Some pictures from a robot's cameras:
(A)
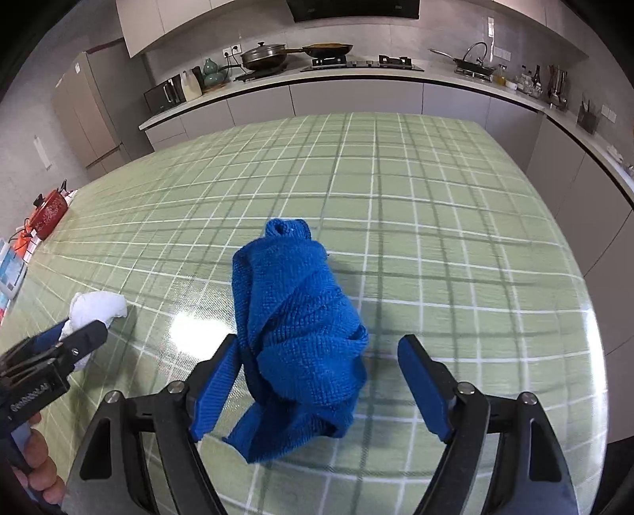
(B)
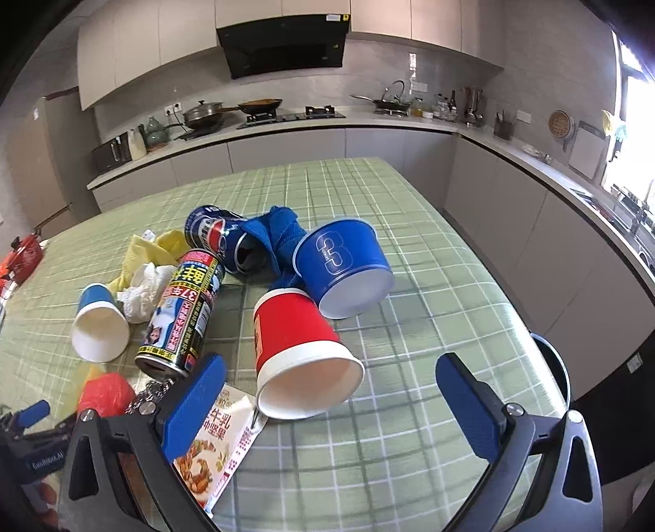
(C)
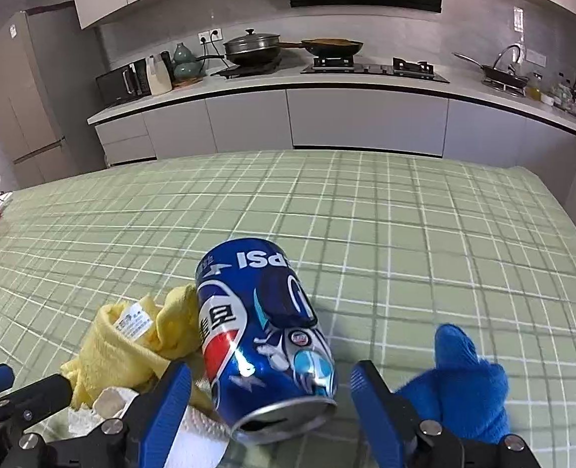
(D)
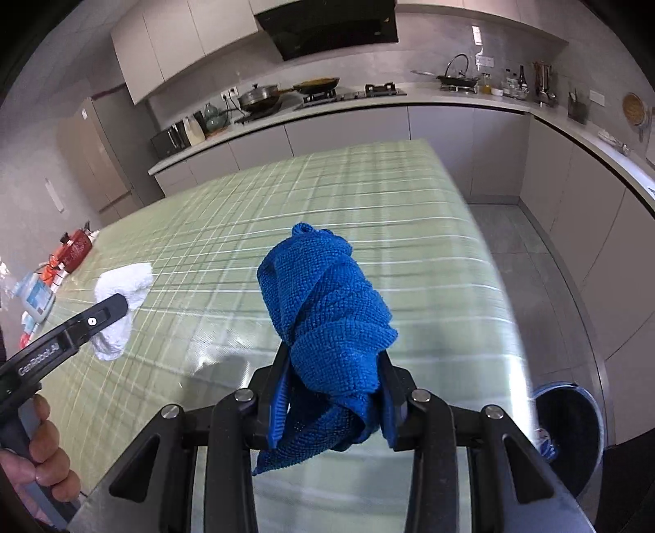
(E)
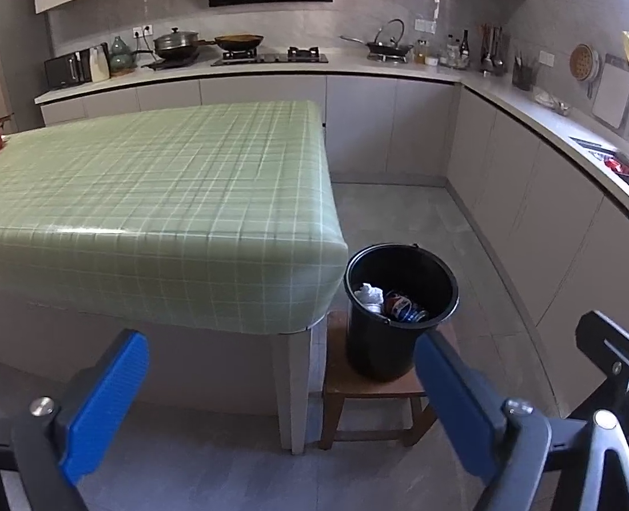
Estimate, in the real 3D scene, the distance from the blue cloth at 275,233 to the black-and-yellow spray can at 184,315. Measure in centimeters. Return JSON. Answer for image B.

{"estimate_cm": 12.3}

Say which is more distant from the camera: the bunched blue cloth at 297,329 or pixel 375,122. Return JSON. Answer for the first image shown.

{"estimate": "pixel 375,122"}

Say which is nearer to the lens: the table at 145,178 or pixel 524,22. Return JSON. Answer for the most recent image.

{"estimate": "table at 145,178"}

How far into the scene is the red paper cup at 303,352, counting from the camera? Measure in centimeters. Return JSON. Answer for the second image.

{"estimate_cm": 13.0}

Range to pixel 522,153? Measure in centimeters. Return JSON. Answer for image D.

{"estimate_cm": 114.3}

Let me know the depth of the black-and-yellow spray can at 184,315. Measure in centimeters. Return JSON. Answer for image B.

{"estimate_cm": 18.0}

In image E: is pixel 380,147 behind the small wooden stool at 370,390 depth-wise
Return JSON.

{"estimate": true}

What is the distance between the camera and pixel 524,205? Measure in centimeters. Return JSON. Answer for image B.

{"estimate_cm": 102.3}

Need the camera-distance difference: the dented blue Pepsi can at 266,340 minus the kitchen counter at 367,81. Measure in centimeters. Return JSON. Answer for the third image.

{"estimate_cm": -112.5}

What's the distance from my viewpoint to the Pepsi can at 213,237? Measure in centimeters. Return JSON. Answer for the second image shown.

{"estimate_cm": 24.2}

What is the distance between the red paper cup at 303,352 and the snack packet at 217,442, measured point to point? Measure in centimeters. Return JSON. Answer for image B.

{"estimate_cm": 8.3}

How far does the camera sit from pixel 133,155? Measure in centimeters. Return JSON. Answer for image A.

{"estimate_cm": 139.2}

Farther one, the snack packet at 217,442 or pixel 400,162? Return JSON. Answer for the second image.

{"estimate": "pixel 400,162"}

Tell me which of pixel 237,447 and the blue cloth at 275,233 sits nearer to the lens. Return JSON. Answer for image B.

{"estimate": "pixel 237,447"}

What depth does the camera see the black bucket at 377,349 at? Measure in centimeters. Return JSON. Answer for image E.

{"estimate_cm": 67.7}

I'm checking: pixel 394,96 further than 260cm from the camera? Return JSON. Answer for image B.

{"estimate": false}

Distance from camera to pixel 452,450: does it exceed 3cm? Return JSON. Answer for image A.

{"estimate": true}

